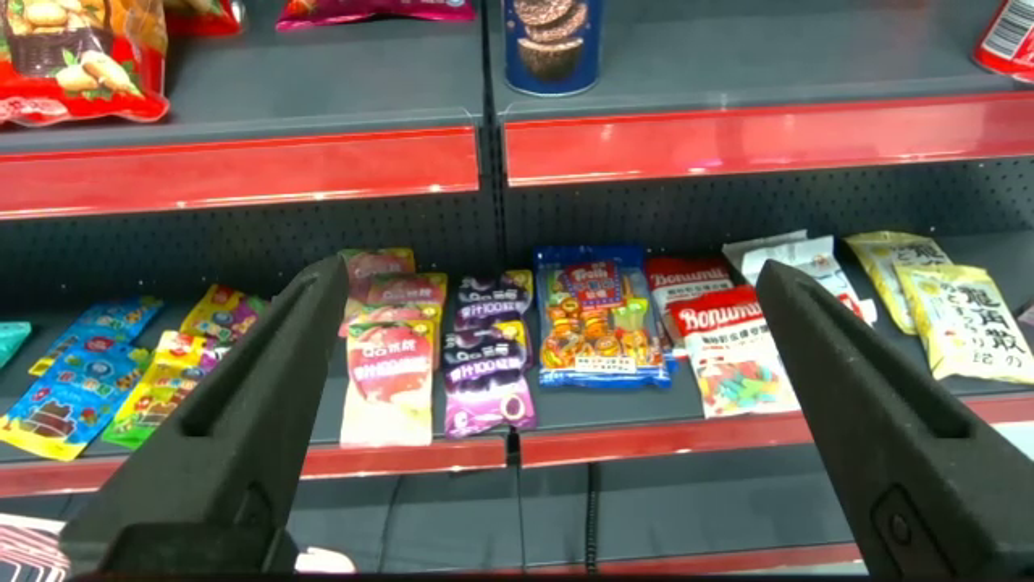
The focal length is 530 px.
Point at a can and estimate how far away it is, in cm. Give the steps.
Position in the image: (551, 26)
Edge pixels: (506, 47), (600, 47)
Span in pixels = 600 - 506 = 94 px
Real span ≈ 6.5 cm
Distance = focal length × real span / span in pixels = 530 × 6.5 / 94 = 36.6 cm
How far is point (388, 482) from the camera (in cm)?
103.9
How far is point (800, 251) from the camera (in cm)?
77.9
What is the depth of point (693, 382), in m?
0.699
